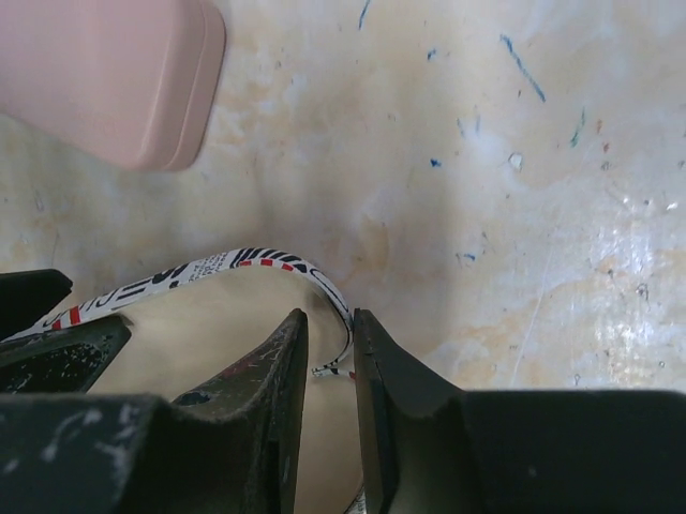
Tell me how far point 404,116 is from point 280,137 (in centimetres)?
4.8

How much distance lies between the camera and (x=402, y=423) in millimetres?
54

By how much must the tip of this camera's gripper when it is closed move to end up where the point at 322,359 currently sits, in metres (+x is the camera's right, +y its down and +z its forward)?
(-0.005, 0.020, 0.021)

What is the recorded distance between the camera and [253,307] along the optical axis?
6.90 inches

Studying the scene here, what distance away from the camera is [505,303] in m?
0.144

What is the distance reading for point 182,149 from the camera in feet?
0.534

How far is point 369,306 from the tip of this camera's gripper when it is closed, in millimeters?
19

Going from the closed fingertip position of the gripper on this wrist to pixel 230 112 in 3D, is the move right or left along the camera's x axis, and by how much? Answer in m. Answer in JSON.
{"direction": "left", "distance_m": 0.041}

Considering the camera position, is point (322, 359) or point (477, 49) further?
point (322, 359)

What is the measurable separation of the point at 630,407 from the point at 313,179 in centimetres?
13.7

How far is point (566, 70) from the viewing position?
12.6cm

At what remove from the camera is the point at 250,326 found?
0.179 m

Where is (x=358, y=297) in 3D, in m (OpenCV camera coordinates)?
(0.006, 0.014, 0.162)

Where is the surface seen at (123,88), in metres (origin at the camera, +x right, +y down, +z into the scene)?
(-0.077, -0.060, 0.146)

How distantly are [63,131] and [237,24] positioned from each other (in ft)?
0.256

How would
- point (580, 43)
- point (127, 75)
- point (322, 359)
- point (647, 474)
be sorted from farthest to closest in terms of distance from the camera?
1. point (322, 359)
2. point (127, 75)
3. point (580, 43)
4. point (647, 474)

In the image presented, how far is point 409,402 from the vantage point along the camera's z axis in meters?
0.071

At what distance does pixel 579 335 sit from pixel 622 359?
0.58 inches

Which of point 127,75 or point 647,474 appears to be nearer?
point 647,474

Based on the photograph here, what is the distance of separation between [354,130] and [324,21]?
3.9 centimetres

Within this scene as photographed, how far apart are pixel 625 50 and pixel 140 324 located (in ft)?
0.691

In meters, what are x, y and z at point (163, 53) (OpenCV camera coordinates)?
(-0.060, -0.069, 0.139)

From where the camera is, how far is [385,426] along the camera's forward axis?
7.0 centimetres

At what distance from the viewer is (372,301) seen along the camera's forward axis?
161 mm

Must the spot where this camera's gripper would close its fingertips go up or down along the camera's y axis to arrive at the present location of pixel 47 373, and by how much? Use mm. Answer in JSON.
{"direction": "down", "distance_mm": 19}

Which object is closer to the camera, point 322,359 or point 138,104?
point 138,104

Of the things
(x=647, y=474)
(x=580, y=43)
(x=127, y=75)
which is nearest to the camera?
(x=647, y=474)
